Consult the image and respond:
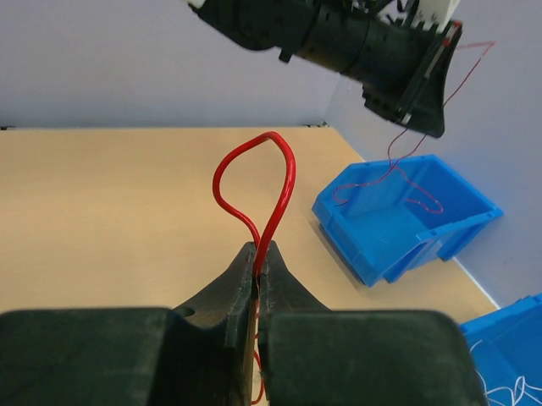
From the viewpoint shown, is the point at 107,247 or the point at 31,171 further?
the point at 31,171

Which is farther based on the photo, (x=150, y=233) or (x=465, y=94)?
(x=465, y=94)

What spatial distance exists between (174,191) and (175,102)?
233 millimetres

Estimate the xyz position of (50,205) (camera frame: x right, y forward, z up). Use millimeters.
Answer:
(-295, 439, 0)

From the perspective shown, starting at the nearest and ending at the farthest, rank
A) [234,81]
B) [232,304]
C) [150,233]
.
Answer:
[232,304]
[150,233]
[234,81]

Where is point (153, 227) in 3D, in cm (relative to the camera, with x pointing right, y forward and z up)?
(-16.2, 45.4, -3.1)

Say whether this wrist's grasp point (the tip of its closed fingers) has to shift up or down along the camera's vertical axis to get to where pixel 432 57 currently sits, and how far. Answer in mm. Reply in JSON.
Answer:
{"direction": "up", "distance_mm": 151}

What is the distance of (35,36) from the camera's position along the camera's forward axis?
1.622 ft

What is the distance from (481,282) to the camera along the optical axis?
0.54m

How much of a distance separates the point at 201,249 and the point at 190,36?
1.258 feet

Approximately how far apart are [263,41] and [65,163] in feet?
1.29

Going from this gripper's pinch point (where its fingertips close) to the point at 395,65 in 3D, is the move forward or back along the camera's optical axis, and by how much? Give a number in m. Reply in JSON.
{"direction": "forward", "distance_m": 0.151}

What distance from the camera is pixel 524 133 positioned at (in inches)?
18.13

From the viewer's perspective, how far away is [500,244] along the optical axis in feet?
1.66

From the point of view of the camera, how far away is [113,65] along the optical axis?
0.56m

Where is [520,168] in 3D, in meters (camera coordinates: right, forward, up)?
(0.353, 0.471, 0.052)

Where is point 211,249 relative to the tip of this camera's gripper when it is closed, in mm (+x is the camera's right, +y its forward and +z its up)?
(-78, 304, -40)

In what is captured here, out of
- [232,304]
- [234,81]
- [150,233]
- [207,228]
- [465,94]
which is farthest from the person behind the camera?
[234,81]

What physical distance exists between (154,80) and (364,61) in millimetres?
446

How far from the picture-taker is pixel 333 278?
470 millimetres

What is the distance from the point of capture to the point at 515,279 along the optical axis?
1.620ft

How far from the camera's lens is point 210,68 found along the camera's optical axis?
63.7 cm

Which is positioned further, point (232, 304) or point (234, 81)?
point (234, 81)

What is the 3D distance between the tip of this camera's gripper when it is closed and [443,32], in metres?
0.26

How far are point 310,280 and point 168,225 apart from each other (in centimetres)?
21.0

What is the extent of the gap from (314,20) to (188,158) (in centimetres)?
37.0

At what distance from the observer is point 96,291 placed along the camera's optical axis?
0.37m
